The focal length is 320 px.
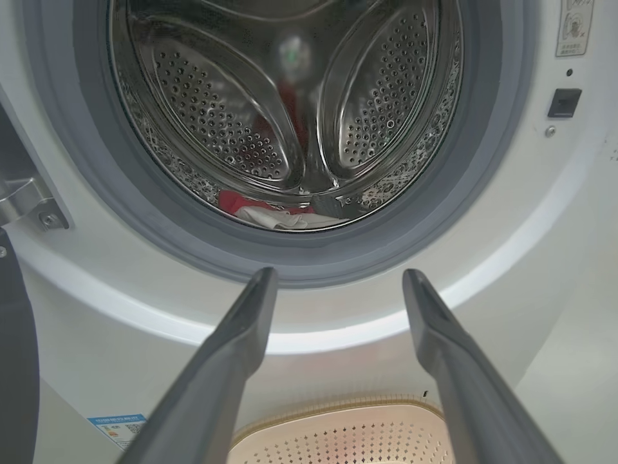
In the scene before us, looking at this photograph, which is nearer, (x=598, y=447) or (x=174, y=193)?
(x=174, y=193)

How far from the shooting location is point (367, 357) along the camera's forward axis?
330mm

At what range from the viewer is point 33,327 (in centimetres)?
21.4

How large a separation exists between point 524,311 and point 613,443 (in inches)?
12.16

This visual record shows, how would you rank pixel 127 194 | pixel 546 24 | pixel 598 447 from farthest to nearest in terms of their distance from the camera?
1. pixel 598 447
2. pixel 127 194
3. pixel 546 24

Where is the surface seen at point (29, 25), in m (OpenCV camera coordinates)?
(-0.146, -0.108, 0.166)

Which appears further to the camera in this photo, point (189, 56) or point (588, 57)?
point (189, 56)

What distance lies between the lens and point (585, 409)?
1.384ft

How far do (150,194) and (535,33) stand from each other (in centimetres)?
28.1

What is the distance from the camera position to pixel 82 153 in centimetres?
20.7

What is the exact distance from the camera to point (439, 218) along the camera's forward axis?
0.811 feet

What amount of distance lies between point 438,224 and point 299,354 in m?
0.187

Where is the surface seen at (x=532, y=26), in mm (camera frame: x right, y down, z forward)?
(135, -125, 167)

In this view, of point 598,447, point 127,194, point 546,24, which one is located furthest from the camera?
point 598,447

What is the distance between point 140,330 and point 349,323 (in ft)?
0.622

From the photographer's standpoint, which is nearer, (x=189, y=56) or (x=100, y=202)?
(x=100, y=202)

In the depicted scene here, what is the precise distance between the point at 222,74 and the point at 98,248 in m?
0.358

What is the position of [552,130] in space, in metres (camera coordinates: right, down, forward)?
(0.179, -0.075, 0.205)

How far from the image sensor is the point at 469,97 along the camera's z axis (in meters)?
0.211

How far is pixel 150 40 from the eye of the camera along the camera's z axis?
17.49 inches

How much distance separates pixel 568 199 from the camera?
22.5 centimetres

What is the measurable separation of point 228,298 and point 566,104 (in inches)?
12.30

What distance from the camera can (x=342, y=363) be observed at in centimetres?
33.4
